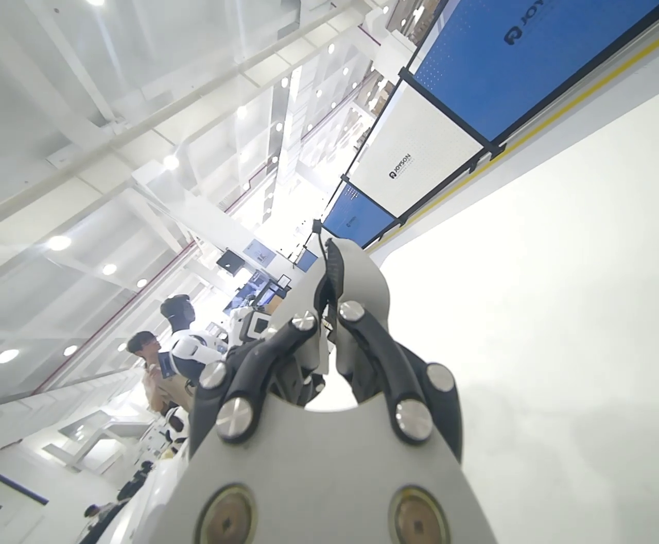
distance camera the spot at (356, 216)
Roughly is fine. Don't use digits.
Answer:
Three hundred fifty-eight centimetres.
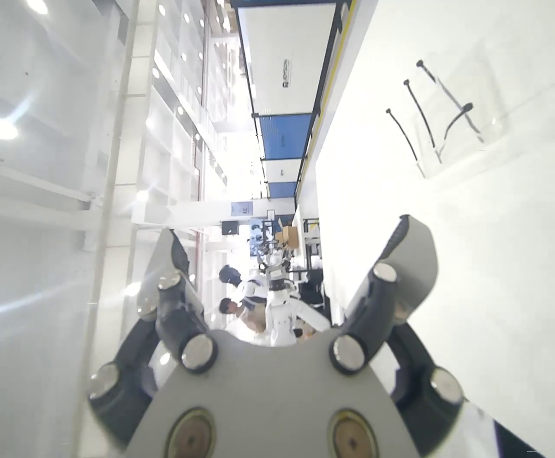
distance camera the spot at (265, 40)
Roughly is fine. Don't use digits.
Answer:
Two hundred nine centimetres.
